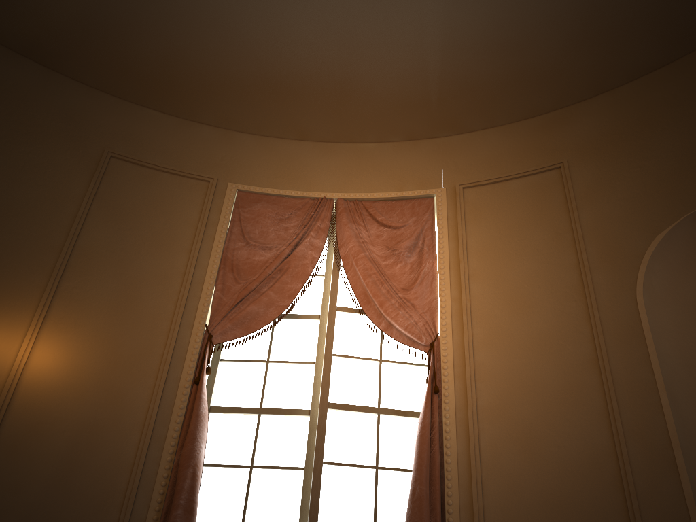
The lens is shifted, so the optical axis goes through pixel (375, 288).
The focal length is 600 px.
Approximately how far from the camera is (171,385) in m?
3.12

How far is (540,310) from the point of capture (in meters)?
3.23

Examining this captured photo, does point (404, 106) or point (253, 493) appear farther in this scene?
point (404, 106)

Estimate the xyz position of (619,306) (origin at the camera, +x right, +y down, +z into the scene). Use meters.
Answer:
(1.23, 0.09, 3.05)

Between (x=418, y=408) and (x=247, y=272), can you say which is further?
(x=247, y=272)

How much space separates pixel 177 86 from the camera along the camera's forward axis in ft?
12.9

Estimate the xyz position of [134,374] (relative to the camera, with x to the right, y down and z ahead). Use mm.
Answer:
(-1240, 439, 3104)

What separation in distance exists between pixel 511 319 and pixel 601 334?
0.47 m

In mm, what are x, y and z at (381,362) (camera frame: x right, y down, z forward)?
(33, 422, 3447)

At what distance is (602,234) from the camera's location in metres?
3.32

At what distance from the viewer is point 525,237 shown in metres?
3.53

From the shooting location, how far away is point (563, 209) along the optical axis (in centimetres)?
353

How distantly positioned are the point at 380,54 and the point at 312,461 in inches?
95.7

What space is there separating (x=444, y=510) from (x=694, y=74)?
9.34 ft

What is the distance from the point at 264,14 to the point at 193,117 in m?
0.98

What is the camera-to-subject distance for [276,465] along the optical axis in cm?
317

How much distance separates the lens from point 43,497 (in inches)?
105

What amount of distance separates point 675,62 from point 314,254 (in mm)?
2483

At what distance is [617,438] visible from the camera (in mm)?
2701

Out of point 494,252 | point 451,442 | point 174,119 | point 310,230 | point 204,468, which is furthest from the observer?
point 174,119

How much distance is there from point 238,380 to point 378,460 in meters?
0.94

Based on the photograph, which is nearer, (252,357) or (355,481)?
(355,481)

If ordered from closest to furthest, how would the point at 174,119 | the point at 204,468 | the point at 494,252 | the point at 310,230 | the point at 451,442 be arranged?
1. the point at 451,442
2. the point at 204,468
3. the point at 494,252
4. the point at 310,230
5. the point at 174,119
